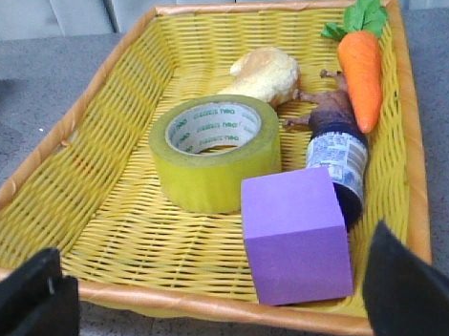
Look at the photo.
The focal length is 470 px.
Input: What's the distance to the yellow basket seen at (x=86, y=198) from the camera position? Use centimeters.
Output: The camera is 40.3 cm from the yellow basket seen at (x=86, y=198).
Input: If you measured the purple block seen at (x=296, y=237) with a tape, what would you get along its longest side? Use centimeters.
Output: I'd guess 8.2 cm.
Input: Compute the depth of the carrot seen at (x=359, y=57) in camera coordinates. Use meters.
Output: The depth is 0.433 m.
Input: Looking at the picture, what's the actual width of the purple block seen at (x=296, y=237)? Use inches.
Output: I'd put it at 2.2 in.
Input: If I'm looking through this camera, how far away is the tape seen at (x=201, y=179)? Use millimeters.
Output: Depth: 362 mm.
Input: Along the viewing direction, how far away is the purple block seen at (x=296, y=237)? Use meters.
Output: That's 0.271 m.
